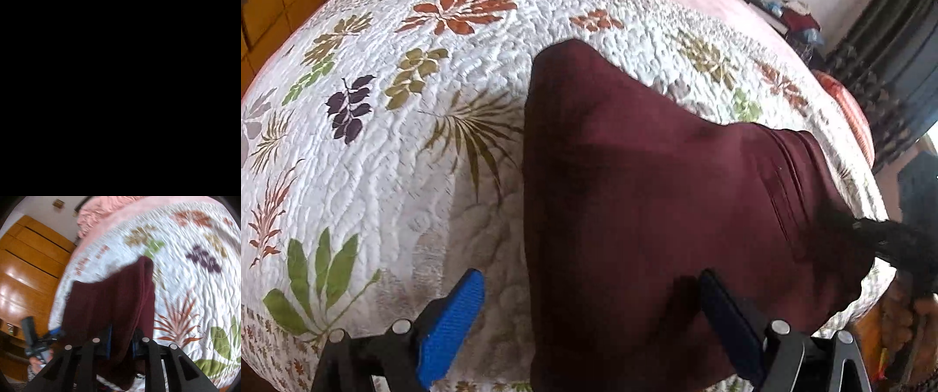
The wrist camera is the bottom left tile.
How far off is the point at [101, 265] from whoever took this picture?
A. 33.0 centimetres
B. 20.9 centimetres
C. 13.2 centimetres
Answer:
A. 33.0 centimetres
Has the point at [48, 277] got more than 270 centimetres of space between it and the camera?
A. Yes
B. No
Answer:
B. No
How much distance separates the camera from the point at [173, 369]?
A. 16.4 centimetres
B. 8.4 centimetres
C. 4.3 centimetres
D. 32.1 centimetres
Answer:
C. 4.3 centimetres
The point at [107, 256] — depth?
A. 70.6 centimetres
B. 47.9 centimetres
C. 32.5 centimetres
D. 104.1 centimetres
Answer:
C. 32.5 centimetres
